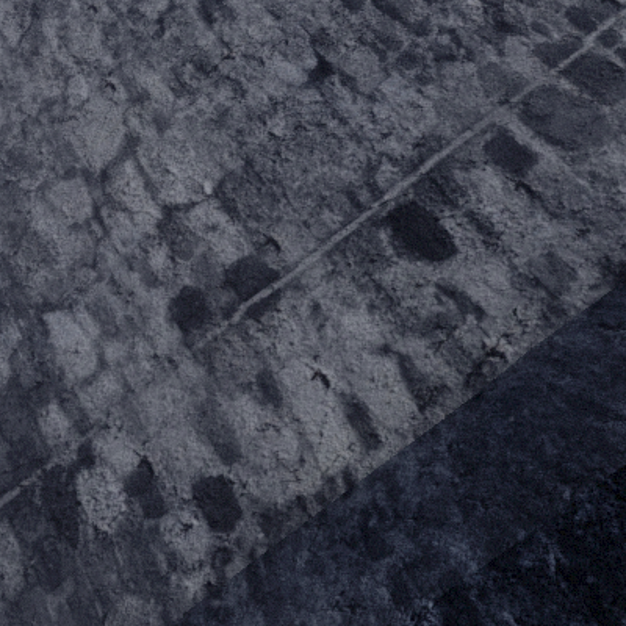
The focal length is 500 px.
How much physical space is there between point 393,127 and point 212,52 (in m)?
1.00

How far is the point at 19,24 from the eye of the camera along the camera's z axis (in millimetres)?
2509

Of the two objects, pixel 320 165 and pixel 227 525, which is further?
pixel 320 165

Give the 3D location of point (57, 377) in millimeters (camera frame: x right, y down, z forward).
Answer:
(-1055, 260, 2001)

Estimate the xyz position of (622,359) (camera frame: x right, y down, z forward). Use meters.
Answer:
(0.89, 0.12, 1.59)

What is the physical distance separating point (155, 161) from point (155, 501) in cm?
143

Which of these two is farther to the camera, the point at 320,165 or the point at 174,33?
the point at 174,33

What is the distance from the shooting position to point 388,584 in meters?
1.43

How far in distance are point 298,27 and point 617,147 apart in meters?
1.47

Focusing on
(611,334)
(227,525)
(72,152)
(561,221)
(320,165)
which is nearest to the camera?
(611,334)

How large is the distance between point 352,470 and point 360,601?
0.44 meters

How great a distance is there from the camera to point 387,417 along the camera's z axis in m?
1.85

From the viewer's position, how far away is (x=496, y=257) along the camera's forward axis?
76.4 inches

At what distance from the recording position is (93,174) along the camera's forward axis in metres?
2.22

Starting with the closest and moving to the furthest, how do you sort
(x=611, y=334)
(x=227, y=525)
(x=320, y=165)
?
(x=611, y=334), (x=227, y=525), (x=320, y=165)

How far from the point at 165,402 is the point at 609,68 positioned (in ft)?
7.35

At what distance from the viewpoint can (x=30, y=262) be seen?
214 centimetres

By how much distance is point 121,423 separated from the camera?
1.93 metres

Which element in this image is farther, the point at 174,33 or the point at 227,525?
the point at 174,33

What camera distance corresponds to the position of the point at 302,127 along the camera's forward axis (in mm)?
2159

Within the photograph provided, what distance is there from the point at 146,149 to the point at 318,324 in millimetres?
1171

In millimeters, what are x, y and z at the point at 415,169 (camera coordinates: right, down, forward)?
(413, -599, 2057)

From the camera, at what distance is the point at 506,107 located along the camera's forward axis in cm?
208
